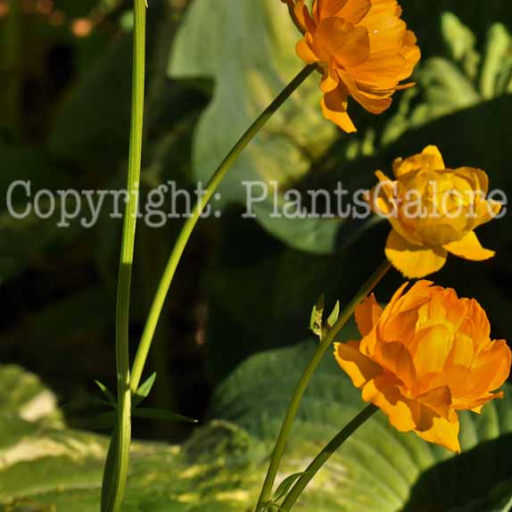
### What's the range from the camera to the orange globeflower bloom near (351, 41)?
43.0 cm

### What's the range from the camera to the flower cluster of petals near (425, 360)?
42.2 cm

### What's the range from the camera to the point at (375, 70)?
43.7 cm

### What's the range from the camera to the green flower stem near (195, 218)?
45.5 cm

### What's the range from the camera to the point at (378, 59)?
43.7 cm

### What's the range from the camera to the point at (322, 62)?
44.2 cm

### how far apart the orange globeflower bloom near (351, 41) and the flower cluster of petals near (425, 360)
9.1 cm

